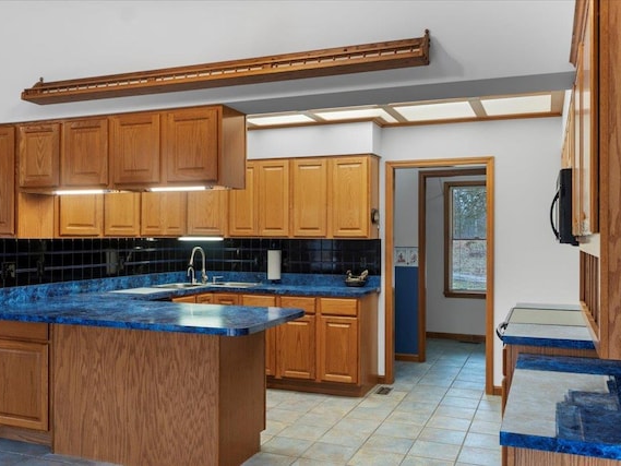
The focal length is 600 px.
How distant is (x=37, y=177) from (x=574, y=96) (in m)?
3.18

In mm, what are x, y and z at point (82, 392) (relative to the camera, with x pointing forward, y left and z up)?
(3595, 1378, -962)

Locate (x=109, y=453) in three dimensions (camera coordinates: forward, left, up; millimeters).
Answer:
(3528, 1190, -1306)

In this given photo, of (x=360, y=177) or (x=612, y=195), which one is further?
(x=360, y=177)

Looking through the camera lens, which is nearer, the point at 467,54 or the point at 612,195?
the point at 612,195

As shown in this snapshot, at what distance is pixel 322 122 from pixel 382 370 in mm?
2348

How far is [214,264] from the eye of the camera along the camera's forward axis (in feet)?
20.7

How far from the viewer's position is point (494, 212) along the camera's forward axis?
5182 mm

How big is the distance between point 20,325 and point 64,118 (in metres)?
1.35

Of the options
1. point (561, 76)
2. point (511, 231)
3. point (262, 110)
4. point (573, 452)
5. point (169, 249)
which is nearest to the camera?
point (573, 452)

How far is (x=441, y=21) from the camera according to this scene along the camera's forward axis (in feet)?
9.11

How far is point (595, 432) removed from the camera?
156 centimetres

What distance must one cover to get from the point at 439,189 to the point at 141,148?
198 inches

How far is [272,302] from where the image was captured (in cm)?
535

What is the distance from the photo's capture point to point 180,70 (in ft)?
10.4

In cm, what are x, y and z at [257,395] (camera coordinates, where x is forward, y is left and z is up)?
(368, 33, -100)

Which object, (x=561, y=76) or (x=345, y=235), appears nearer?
(x=561, y=76)

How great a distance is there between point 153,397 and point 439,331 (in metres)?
5.15

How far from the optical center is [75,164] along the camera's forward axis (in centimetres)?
370

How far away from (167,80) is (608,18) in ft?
7.48

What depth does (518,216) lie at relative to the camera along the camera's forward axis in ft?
16.8

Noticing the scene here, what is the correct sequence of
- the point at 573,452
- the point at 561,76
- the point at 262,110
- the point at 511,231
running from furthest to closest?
the point at 511,231
the point at 262,110
the point at 561,76
the point at 573,452

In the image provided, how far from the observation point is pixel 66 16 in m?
3.62
